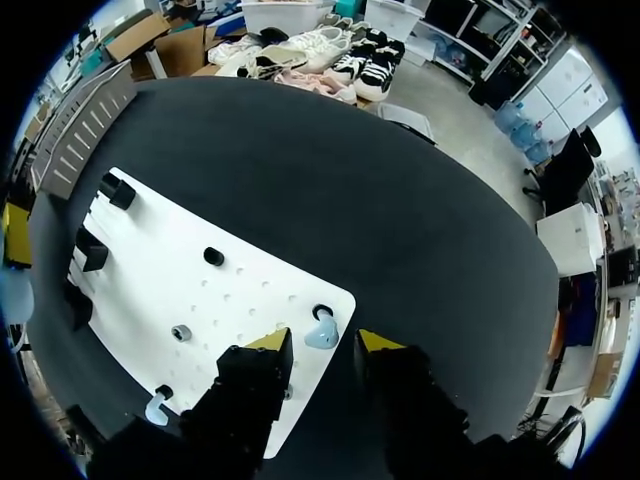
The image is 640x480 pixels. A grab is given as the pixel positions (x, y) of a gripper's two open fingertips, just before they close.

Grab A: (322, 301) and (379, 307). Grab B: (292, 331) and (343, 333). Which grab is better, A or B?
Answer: B

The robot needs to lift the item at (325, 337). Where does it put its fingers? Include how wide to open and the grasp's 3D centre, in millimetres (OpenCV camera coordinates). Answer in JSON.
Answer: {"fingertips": [[287, 320], [349, 324]], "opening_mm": 39, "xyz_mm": [-3, 44, 124]}

